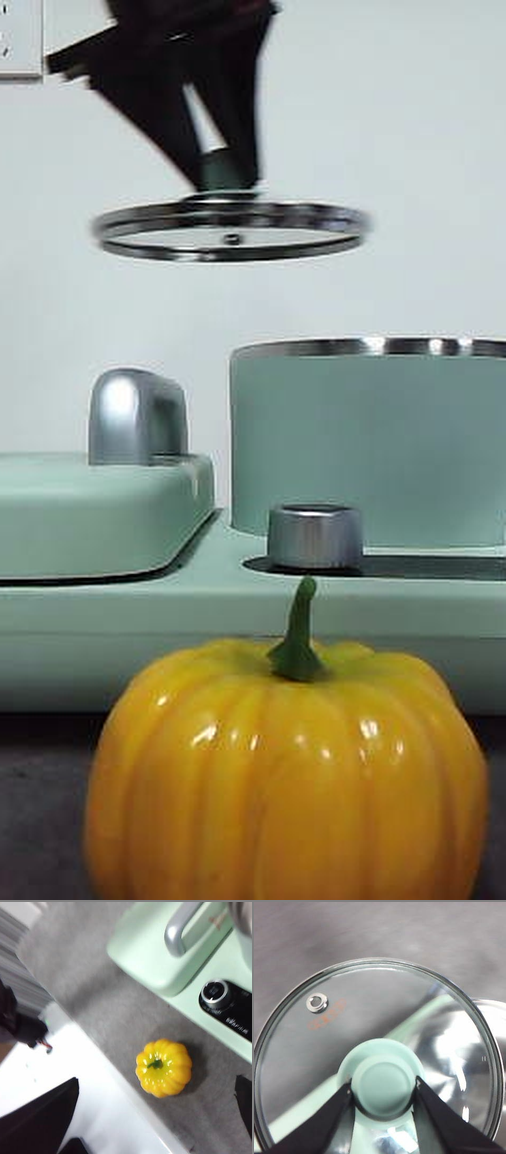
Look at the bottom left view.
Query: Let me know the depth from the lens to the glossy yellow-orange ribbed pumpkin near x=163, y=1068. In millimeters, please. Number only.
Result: 318
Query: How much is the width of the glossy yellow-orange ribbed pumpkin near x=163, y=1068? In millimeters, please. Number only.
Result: 80
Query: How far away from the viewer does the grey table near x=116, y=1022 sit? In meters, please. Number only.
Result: 0.451
